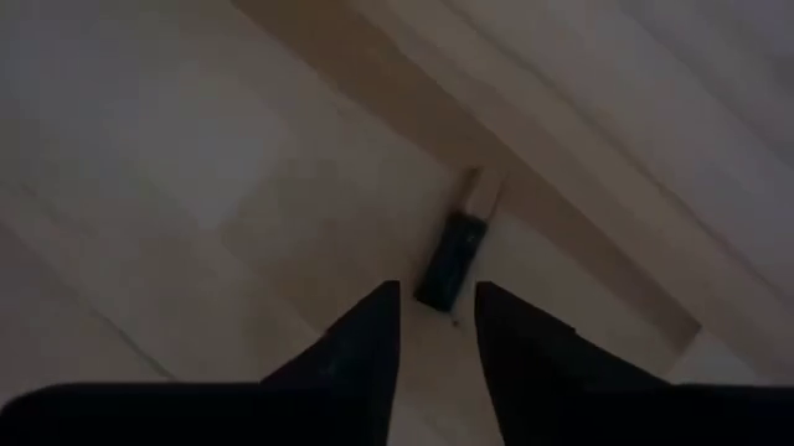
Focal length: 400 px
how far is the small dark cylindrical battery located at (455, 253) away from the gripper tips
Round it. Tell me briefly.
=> 1 inch from the fingertips.
